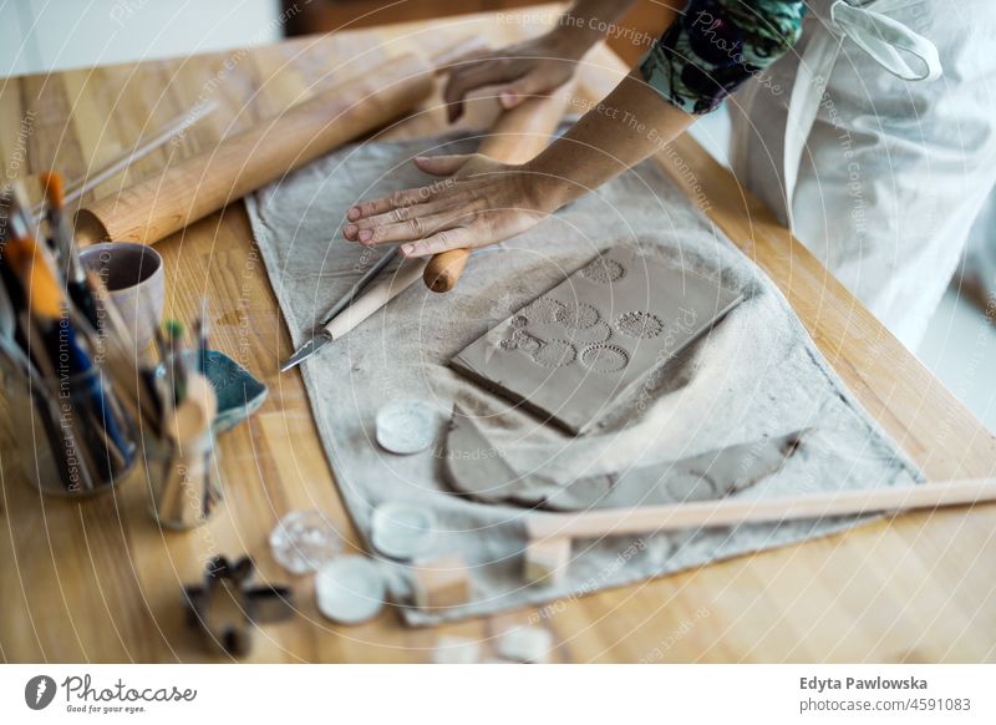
At its longest, the textured clay square at column 595, row 336 measures roughly 0.224 m.
The ceramic cup at column 131, row 283 and the textured clay square at column 595, row 336 sit about 0.397 m from each other.
The real-world width of the textured clay square at column 595, row 336 is close to 0.119 m.
Along the camera's viewing axis, the paintbrush at column 67, row 248 is 0.983 m out.
The estimated length of the ceramic cup at column 131, row 283 is 0.087 m.
